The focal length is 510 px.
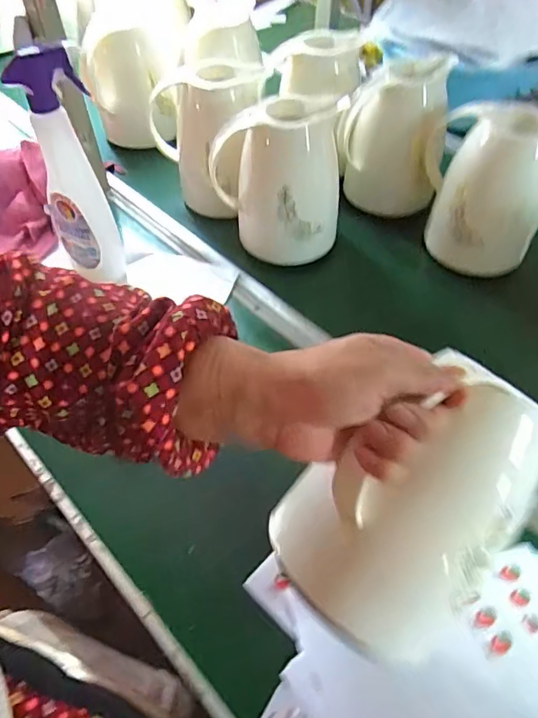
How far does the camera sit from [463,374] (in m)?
0.30

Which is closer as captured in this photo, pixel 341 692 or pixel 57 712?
pixel 57 712

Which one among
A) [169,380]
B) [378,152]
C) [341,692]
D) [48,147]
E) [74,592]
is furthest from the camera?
[74,592]

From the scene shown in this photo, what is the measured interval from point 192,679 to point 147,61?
0.90 meters

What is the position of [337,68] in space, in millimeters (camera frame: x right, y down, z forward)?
(109, -465, 814)

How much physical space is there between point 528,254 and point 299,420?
1.914ft

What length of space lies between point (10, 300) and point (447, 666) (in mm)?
451

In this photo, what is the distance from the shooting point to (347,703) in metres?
0.43

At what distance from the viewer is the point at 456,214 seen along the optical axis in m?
0.69

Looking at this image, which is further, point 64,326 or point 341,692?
point 341,692

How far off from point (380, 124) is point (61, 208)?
458 mm

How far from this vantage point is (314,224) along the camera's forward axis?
0.70 metres

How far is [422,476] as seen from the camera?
1.055 ft

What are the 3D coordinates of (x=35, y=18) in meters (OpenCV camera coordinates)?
(-0.314, -0.459, 0.685)

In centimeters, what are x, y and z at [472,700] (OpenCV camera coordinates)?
(16.9, 28.4, 42.3)

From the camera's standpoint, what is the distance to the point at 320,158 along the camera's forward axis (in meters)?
0.65

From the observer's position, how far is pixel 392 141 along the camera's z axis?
2.452 feet

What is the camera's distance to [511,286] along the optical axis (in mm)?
737

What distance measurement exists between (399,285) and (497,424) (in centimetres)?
49.8

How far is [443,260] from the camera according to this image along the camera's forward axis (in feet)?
2.43

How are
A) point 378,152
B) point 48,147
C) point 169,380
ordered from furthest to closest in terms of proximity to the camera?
point 378,152, point 48,147, point 169,380

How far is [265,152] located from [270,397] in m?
0.47

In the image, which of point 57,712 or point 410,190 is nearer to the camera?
point 57,712
